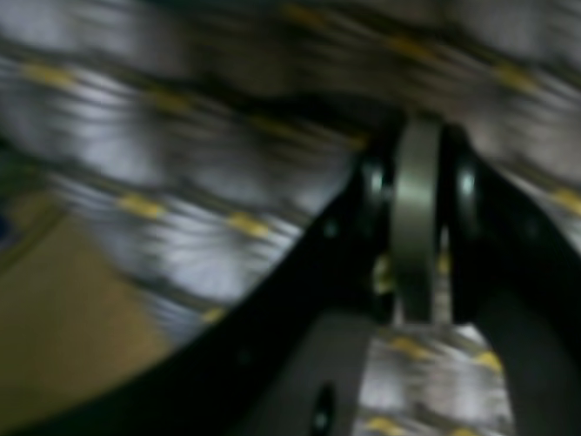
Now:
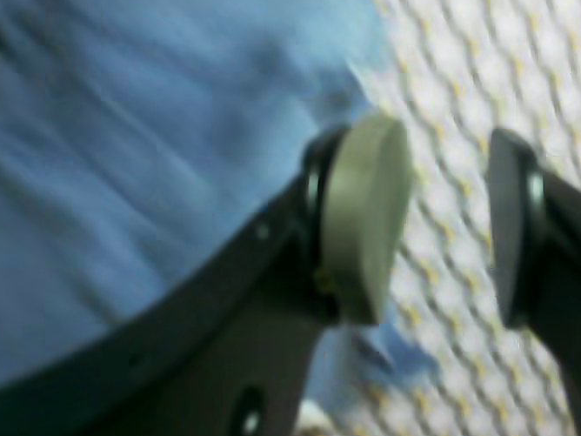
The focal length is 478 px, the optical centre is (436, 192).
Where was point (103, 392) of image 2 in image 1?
on the gripper
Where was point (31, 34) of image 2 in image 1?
out of view
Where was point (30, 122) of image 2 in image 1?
out of view
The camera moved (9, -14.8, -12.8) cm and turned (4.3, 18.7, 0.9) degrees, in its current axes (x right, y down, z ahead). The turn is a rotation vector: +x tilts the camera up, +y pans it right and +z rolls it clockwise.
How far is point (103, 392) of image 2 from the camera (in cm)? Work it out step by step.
Match in image 1: it moves with the camera, so can't triangulate
Estimated depth ≈ 4.9 cm
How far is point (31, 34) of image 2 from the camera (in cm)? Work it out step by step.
Match in image 1: out of view, so can't triangulate
Estimated depth ≈ 19.2 cm
